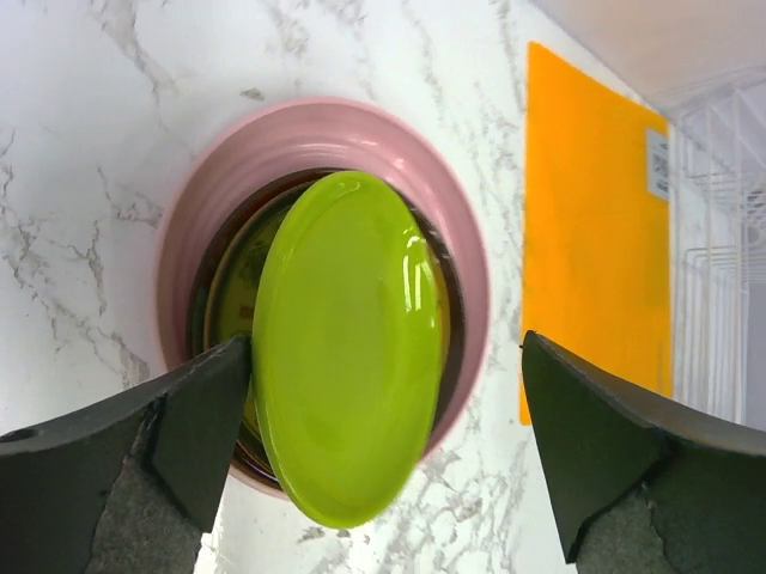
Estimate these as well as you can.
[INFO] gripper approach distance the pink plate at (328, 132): 13.6 centimeters
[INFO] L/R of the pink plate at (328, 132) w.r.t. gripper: left
